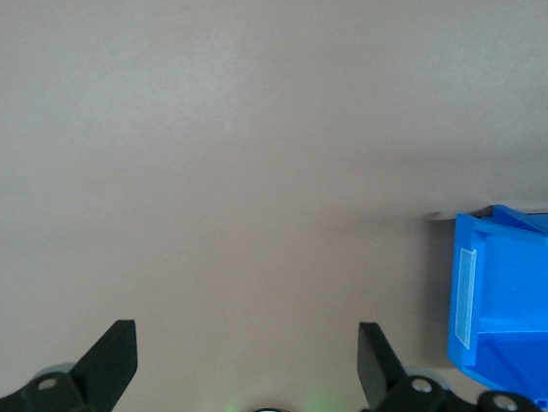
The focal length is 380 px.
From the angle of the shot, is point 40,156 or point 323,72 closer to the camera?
point 323,72

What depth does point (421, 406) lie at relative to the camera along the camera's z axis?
0.320ft

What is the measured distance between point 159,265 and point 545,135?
64.1 cm

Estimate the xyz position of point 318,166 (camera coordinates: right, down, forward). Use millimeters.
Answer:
(70, -62, 589)

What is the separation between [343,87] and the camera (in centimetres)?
55.8

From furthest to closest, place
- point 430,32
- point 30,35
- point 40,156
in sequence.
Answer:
point 40,156
point 30,35
point 430,32

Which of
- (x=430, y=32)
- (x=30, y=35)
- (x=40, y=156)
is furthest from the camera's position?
(x=40, y=156)

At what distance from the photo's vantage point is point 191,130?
0.587 m

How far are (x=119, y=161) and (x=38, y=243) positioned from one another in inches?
8.46

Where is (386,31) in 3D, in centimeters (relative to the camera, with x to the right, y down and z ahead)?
(16.2, -25.0, 53.7)

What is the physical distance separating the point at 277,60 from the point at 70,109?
1.104ft

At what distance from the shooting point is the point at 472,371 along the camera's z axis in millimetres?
565

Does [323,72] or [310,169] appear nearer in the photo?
[323,72]

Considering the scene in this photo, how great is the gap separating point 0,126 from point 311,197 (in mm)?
519

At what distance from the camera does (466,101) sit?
21.77 inches

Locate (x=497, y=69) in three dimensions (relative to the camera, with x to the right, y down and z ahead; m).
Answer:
(0.323, -0.197, 0.540)

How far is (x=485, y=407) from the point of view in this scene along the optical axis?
0.096 meters

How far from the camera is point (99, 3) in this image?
1.807 ft

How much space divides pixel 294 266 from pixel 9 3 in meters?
0.597

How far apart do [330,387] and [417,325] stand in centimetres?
19.2

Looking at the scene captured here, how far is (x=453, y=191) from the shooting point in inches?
23.03

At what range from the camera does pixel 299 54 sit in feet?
1.809

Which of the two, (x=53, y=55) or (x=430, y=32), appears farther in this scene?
(x=53, y=55)
